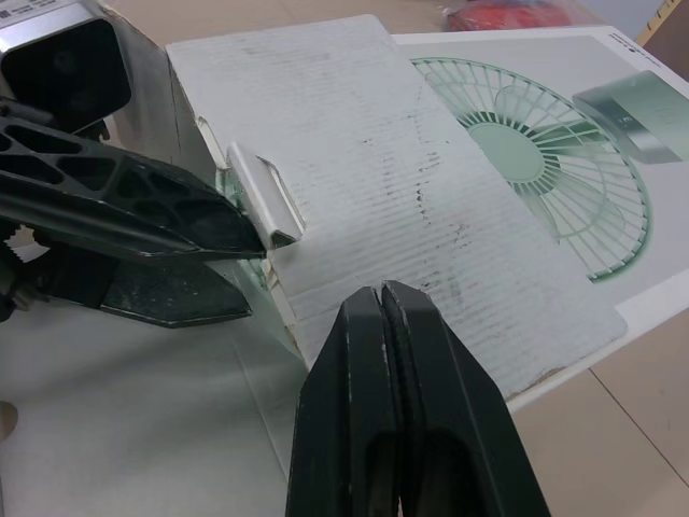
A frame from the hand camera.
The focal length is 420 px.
**Question:** Guess how far the spot at column 166, row 325 is from the lens. (in centimetres)
**Answer:** 15.3

**Question:** Give the 3D distance separating the spot at column 166, row 325 and the spot at column 448, row 242. (in centimetres)
**Answer:** 10.4

**Question:** So how far away from us is the spot at column 322, row 200 in this picture (centimetres)?
**Answer:** 11.8

**Question:** Which one is more in the foreground, the spot at column 496, row 434 or the spot at column 92, row 268?
**Answer:** spot at column 496, row 434

**Question:** Estimate depth: the spot at column 380, row 275. (in centimetres)
**Answer:** 11.0

**Question:** Can you see whether the spot at column 24, row 178 or the spot at column 448, row 242 is farther from the camera?
**Answer:** spot at column 448, row 242

**Question:** How far apart are the spot at column 24, row 178 and the spot at column 92, row 268 in real space, point to point (centimetres)?
**Answer:** 7.1

